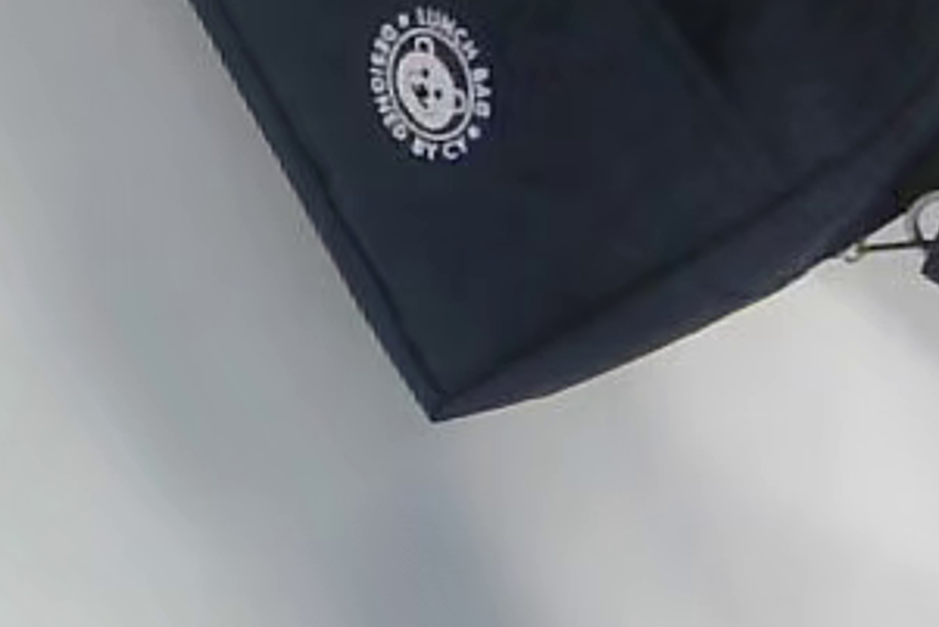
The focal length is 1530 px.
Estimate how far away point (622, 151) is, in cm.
34.7
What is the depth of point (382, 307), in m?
0.417
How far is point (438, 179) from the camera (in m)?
0.384
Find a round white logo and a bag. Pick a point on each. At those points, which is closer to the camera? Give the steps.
Round white logo: at (425, 73), depth ≈ 37.2 cm
Bag: at (606, 1), depth ≈ 33.5 cm
Comparison: 33.5 < 37.2
Answer: bag
